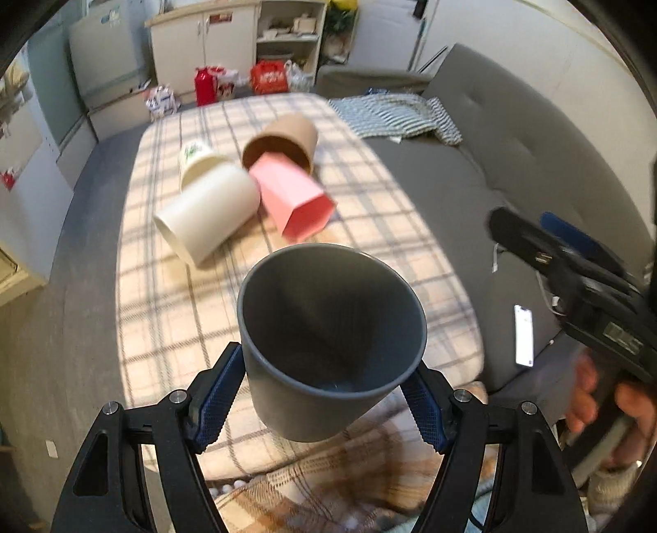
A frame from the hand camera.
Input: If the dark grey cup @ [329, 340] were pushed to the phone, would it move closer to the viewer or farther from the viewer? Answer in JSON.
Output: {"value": "farther"}
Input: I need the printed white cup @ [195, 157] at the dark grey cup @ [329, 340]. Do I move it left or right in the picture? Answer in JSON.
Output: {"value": "right"}
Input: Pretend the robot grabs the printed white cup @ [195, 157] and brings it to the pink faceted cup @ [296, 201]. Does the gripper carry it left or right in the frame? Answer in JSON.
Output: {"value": "right"}
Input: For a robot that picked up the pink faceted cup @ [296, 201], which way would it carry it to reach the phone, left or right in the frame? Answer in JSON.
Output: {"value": "right"}
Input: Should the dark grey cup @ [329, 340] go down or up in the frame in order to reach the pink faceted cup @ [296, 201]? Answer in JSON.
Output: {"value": "up"}
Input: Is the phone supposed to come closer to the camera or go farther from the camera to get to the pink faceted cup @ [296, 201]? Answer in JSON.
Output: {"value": "closer"}
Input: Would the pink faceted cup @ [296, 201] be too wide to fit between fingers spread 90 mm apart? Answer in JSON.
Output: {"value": false}
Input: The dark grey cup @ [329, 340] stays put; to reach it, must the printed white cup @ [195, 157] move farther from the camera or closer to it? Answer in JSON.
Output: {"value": "closer"}
